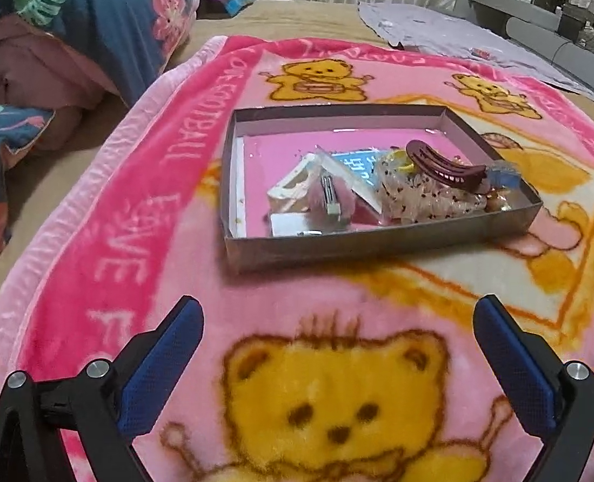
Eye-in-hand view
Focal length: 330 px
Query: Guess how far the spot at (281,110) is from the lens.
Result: The depth of the spot at (281,110) is 0.400 m.
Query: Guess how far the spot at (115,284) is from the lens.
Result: The depth of the spot at (115,284) is 0.250 m.
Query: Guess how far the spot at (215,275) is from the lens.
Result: The depth of the spot at (215,275) is 0.262 m.
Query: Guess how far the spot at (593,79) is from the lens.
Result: The depth of the spot at (593,79) is 1.123 m.
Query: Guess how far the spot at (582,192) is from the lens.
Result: The depth of the spot at (582,192) is 0.345 m.
